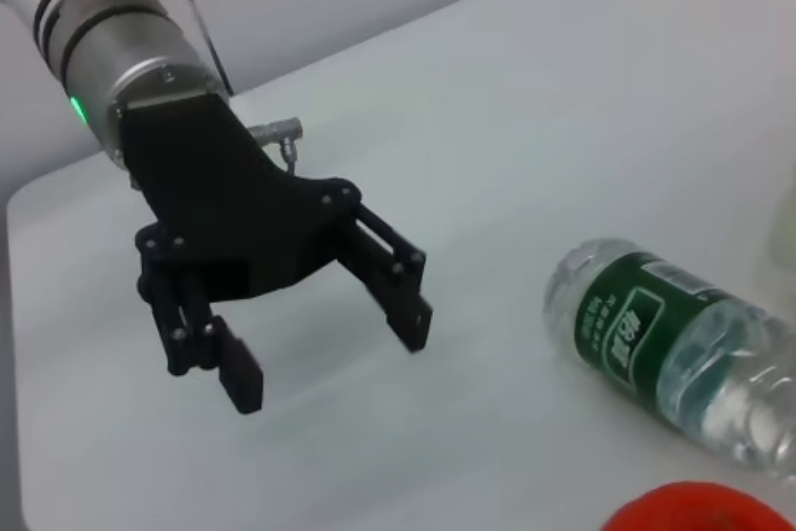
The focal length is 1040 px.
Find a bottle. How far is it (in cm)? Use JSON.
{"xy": [722, 369], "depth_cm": 42.0}
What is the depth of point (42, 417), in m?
0.60
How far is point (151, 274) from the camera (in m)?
0.40
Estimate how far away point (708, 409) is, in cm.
42.3
